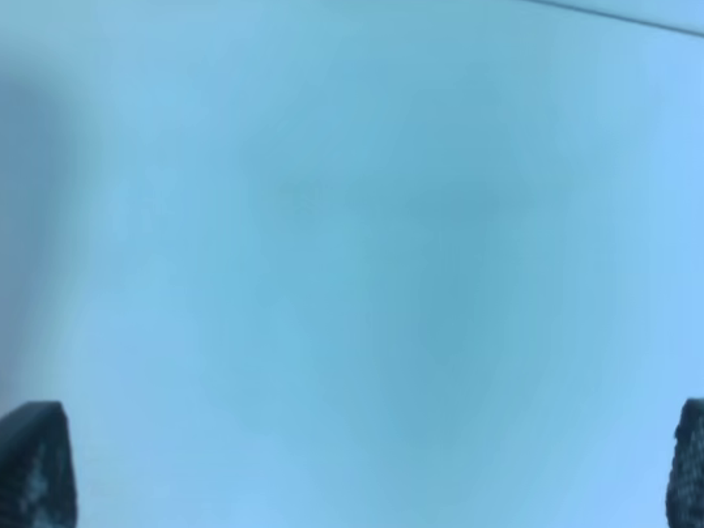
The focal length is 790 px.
[request] If I'm looking through this camera, how far away is the spot at pixel [401, 20]? Use a full sentence.
[reply] Relative to the camera, the spot at pixel [401, 20] sits at a depth of 0.324 m.
[request] Estimate depth: the spot at pixel [122, 254]. Use a full sentence.
[reply] Along the camera's viewing axis, the spot at pixel [122, 254] is 0.321 m out.
[request] How far away from the viewer does the spot at pixel [630, 211] sit? Use a full sentence.
[reply] Looking through the camera, the spot at pixel [630, 211] is about 0.322 m away.
[request] In this picture, how far from the camera is the spot at pixel [230, 382]? Use a full sentence.
[reply] Seen from the camera, the spot at pixel [230, 382] lies at a depth of 0.319 m.
